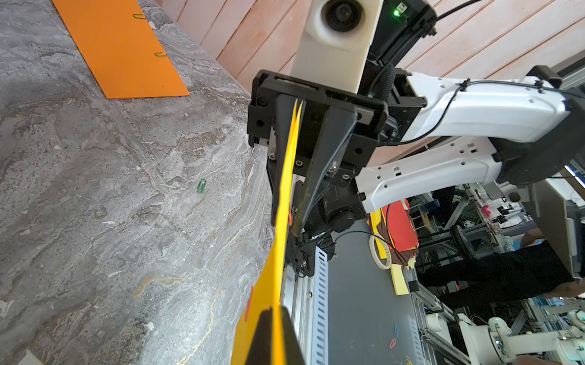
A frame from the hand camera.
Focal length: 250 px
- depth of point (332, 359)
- I'd say 17.1 inches.
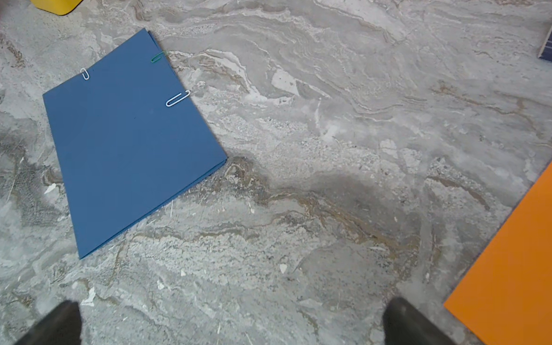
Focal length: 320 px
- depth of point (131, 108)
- I'd say 13.0 inches.
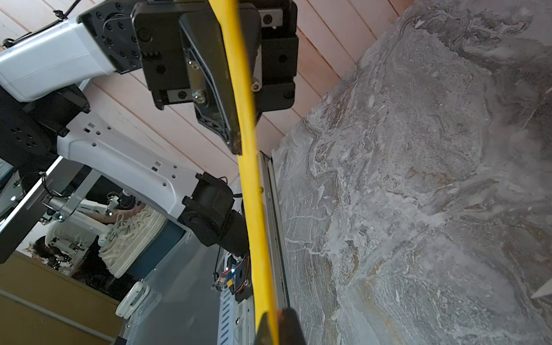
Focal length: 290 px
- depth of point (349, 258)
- I'd say 14.0 inches.
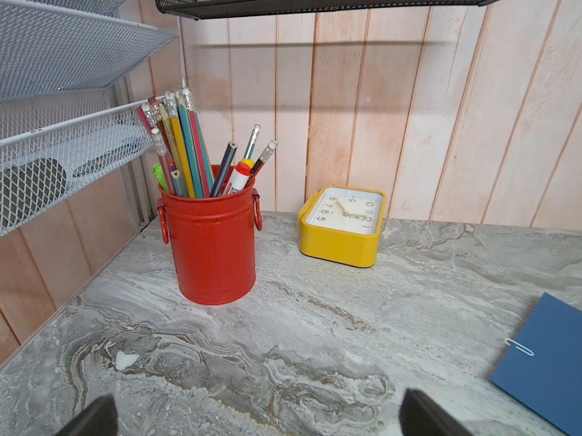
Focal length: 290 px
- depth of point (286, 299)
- I'd say 12.4 inches.
